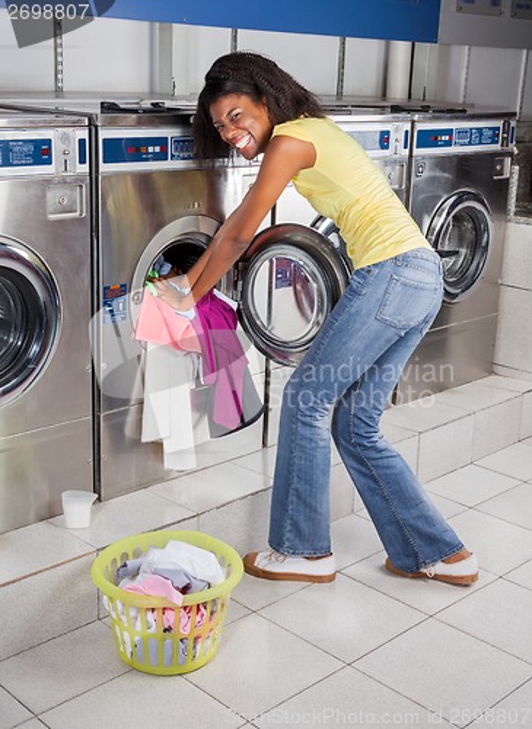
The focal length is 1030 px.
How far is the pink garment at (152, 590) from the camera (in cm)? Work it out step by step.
Edge pixels: (121, 586), (182, 604)
True size ≈ 16.1 cm
Size in the image = √((182 − 121)² + (604 − 586)²) = 64 px
Distance = focal length × true size ÷ size in the image = 1030 × 16.1 ÷ 64 = 259.1 cm
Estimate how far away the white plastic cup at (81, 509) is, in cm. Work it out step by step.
Edge pixels: (79, 490), (79, 529)
True size ≈ 11.6 cm
Size in the image = 529 − 490 = 39 px
Distance = focal length × true size ÷ size in the image = 1030 × 11.6 ÷ 39 = 306.4 cm
